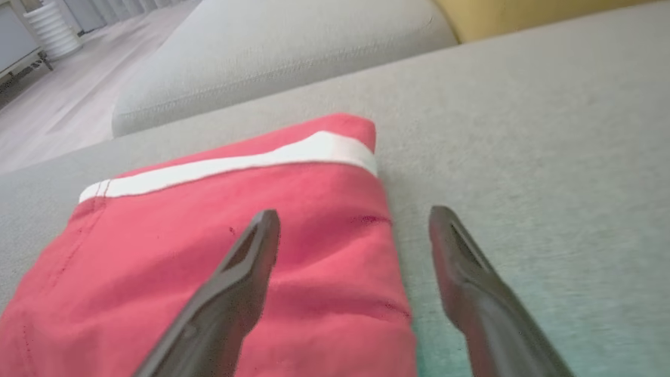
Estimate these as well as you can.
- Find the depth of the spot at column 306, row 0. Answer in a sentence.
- It's 0.65 meters away.
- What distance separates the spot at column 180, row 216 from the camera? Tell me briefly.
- Around 0.15 meters.
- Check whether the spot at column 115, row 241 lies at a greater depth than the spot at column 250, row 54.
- No.
